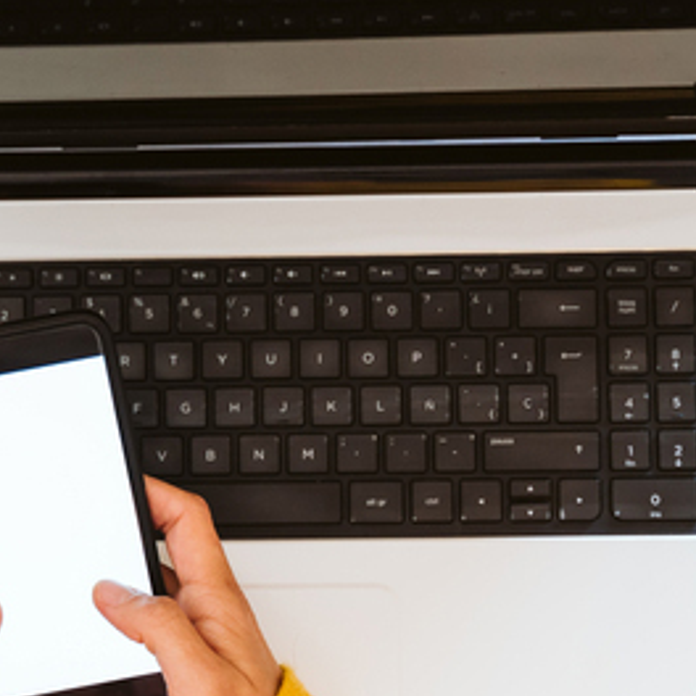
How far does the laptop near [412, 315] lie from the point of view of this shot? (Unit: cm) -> 60.5 cm
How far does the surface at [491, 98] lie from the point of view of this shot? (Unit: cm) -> 60.1 cm
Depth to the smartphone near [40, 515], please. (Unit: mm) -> 582 mm
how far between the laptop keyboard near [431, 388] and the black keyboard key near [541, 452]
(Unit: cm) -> 4.7 cm
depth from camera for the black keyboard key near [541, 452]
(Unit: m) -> 0.598 m
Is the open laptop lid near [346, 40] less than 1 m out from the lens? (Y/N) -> Y
